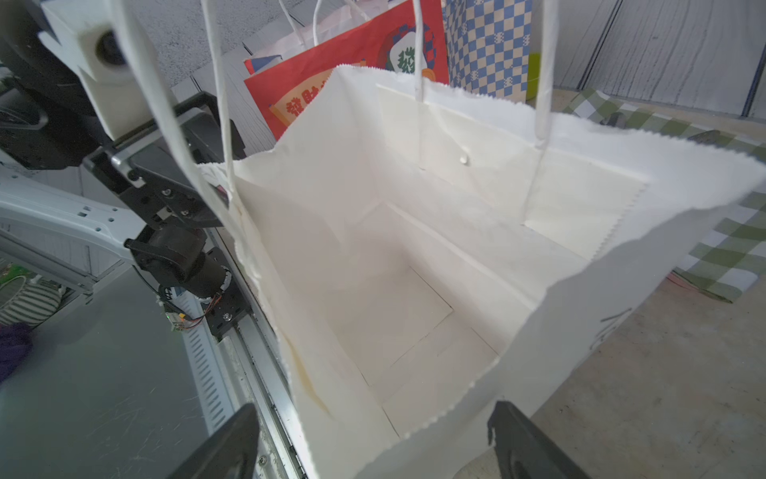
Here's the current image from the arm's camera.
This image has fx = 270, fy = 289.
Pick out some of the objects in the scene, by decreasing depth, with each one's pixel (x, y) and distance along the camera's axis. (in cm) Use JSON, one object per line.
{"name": "blue checkered bag", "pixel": [488, 41], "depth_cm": 35.2}
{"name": "red paper bag", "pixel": [282, 92], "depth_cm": 26.9}

